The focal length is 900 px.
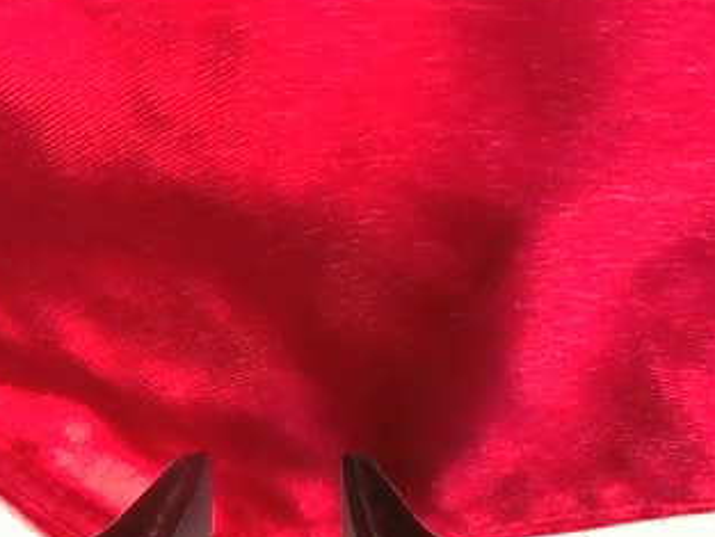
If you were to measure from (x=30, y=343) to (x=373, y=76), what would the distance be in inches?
3.15

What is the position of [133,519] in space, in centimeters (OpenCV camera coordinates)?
(-2.8, 3.1, 10.8)

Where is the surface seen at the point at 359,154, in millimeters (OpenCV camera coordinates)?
(0, -14, 110)

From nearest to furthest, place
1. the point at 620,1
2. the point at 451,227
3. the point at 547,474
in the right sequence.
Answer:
1. the point at 620,1
2. the point at 451,227
3. the point at 547,474

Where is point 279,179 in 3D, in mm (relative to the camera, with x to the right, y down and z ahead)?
(-10, -11, 115)

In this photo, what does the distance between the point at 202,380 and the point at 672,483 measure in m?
0.075

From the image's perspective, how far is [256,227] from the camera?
121 millimetres

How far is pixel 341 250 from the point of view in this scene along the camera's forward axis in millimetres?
121

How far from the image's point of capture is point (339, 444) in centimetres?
14.8

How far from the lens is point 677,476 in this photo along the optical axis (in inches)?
5.33

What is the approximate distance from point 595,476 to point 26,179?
0.096 metres

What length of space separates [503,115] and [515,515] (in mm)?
76

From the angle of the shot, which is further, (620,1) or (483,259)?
(483,259)

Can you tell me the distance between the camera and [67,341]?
14.5 cm

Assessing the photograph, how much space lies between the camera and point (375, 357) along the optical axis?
133mm

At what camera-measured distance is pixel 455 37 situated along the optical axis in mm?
98

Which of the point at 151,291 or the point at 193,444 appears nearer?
the point at 151,291

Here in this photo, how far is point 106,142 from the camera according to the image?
116 mm

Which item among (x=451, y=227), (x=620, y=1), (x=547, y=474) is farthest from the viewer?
(x=547, y=474)

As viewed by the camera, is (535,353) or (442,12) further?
(535,353)

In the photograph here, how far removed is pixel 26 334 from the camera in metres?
0.146

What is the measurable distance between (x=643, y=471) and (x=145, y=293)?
0.080m

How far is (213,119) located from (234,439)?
0.064 metres
